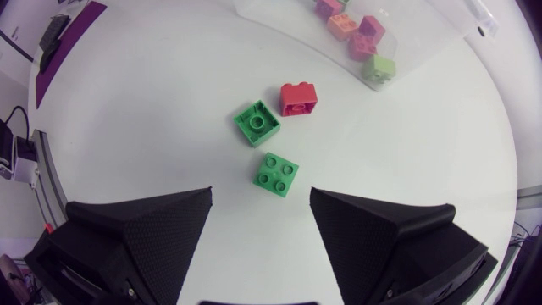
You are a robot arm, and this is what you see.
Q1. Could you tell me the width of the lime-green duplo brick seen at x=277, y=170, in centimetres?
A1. 3.0 cm

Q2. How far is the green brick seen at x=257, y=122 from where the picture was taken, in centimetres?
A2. 18.6 cm

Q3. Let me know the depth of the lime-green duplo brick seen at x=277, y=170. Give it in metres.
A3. 0.169 m

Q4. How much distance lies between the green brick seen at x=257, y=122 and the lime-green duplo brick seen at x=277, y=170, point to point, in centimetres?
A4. 5.1 cm

